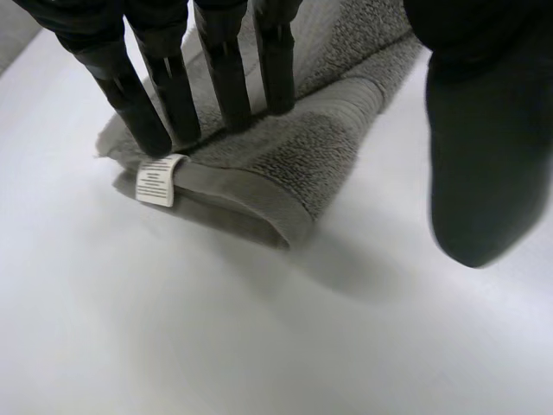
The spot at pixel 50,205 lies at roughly 363 millimeters from the camera.
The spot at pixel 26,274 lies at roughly 332 millimeters from the camera.
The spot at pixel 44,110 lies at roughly 440 millimeters from the camera.
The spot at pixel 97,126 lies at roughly 391 millimeters from the camera.
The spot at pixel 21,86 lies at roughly 482 millimeters from the camera.
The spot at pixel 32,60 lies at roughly 505 millimeters from the camera.
